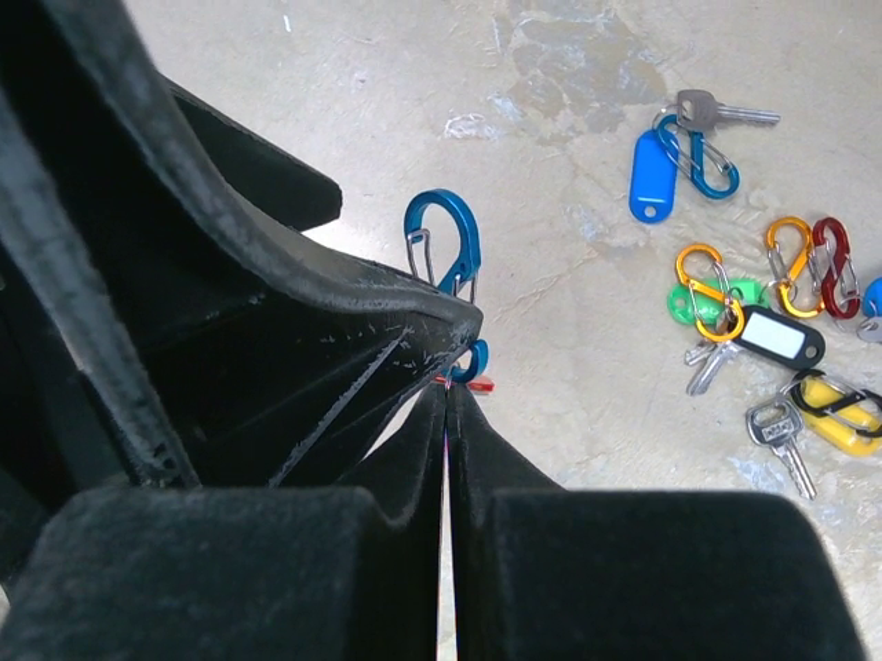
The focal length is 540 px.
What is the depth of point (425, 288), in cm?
10.9
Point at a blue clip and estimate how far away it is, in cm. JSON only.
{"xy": [466, 265], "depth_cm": 13.6}
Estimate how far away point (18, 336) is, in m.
0.068
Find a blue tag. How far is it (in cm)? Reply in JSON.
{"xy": [653, 175], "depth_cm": 27.5}
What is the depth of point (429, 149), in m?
0.285
